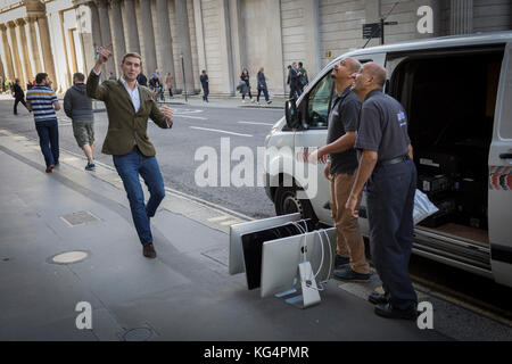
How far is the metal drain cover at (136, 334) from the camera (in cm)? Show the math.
Opposite edges: (123, 333), (153, 333)
Physical size ~ 22.0 cm
Size in the image = 153 - 123 = 30 px
Focal length ~ 510 px
Distance from the camera = focal length * physical size / size in the image = 510 * 22.0 / 30 = 374.0 cm
